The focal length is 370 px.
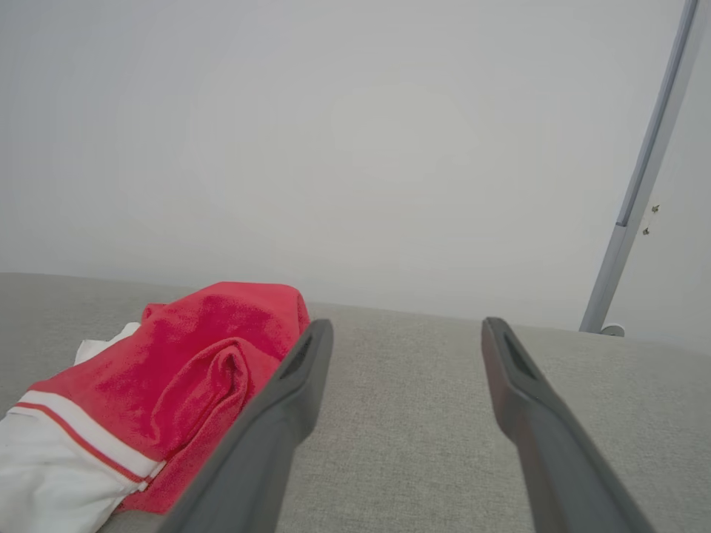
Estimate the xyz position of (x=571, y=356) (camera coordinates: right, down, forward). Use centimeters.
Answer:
(23.3, 9.8, 37.1)

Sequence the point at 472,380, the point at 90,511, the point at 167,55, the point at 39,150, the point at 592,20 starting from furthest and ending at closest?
the point at 39,150 → the point at 167,55 → the point at 592,20 → the point at 472,380 → the point at 90,511

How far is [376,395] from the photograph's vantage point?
0.31m

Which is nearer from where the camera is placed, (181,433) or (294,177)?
(181,433)

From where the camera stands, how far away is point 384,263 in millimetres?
607

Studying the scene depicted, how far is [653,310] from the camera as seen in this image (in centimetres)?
60.6

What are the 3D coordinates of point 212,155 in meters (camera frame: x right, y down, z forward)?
(-0.217, -0.169, 0.583)

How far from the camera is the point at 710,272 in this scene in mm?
554

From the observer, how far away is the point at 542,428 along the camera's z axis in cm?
6.8

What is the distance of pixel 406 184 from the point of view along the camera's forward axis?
0.55 metres

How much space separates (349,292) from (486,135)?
0.33m

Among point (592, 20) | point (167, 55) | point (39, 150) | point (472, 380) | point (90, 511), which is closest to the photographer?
point (90, 511)

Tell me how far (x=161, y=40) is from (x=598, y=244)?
700 mm

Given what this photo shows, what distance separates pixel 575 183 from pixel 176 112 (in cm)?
59.4

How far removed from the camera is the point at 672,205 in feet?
1.72

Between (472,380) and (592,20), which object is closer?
(472,380)

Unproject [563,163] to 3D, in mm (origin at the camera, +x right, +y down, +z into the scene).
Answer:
(296, -148, 489)

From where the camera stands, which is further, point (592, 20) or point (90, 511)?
point (592, 20)

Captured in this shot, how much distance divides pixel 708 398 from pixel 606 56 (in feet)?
1.36

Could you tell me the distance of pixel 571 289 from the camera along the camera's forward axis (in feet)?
1.86

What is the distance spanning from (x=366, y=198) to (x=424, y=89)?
174 mm

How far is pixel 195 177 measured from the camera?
603 millimetres

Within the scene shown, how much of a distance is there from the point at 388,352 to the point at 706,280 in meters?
0.61
